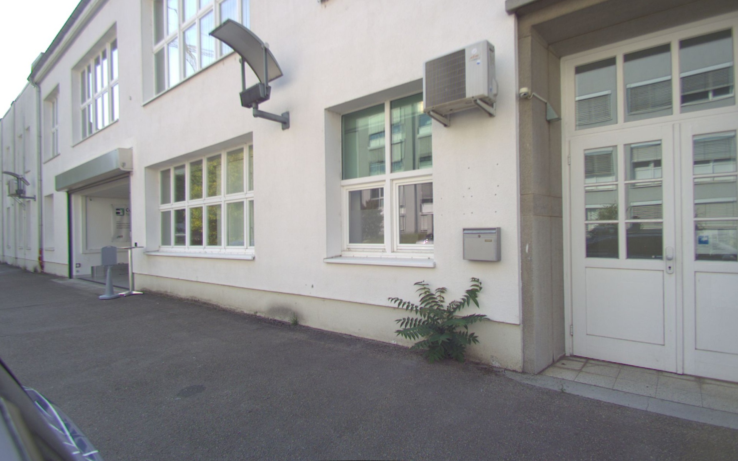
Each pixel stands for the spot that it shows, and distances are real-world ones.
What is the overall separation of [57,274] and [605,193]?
742 inches

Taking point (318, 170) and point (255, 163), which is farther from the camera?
point (255, 163)

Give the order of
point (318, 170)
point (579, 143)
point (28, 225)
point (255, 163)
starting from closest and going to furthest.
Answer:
1. point (579, 143)
2. point (318, 170)
3. point (255, 163)
4. point (28, 225)

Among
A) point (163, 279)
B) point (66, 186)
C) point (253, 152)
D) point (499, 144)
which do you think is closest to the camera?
point (499, 144)

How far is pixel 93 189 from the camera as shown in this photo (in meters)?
13.4

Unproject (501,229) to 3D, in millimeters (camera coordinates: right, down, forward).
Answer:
(1347, 7, 3737)

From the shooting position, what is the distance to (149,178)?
971 centimetres

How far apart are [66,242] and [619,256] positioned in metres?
17.3

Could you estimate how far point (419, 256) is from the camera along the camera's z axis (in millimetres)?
4765

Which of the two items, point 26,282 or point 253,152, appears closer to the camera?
point 253,152

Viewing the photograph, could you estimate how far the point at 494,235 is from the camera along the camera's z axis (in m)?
3.71

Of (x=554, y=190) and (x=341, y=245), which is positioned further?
(x=341, y=245)

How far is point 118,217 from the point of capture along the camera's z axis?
15.6m

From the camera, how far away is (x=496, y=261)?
3.80 metres

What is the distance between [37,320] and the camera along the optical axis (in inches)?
261

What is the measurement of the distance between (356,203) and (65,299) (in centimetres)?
840

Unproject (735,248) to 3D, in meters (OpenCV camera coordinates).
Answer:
(3.25, 0.16, 3.34)

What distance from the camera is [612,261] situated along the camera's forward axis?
12.8 feet

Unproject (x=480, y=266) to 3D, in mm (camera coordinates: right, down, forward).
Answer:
(1199, 373, 3936)

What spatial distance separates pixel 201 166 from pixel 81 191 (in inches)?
297

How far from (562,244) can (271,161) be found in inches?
171

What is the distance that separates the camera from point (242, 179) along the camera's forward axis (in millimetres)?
7839

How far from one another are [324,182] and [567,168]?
3034 millimetres
